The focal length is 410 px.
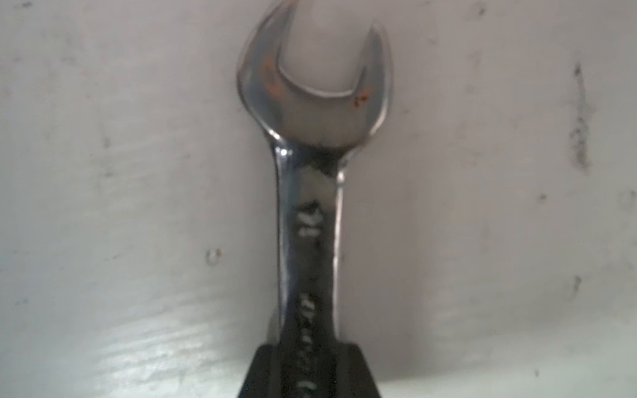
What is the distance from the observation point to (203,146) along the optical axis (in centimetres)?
8.5

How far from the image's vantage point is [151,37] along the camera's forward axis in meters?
0.077

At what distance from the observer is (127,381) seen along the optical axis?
102 millimetres

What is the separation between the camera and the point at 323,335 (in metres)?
0.087

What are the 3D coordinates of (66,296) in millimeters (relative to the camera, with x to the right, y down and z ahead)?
(-57, 20, 94)

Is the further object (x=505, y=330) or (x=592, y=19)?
(x=505, y=330)

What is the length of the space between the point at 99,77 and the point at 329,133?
48mm

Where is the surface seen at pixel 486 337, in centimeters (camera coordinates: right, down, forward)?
(3.9, 2.9, 10.2)

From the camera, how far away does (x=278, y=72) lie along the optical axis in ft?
0.250

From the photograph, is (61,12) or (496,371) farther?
(496,371)

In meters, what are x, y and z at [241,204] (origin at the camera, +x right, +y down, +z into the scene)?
(-0.017, 0.001, 0.090)

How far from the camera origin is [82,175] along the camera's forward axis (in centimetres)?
8.5

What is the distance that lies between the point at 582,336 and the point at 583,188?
33mm

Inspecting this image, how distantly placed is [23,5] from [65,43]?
1.0 centimetres

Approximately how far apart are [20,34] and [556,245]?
0.121m

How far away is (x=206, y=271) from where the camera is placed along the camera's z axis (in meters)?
0.094

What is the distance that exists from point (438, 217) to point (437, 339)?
0.092ft

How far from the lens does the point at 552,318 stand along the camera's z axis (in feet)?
0.329

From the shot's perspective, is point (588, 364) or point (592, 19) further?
point (588, 364)

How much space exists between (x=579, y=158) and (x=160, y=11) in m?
0.092

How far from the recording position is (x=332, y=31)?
78mm
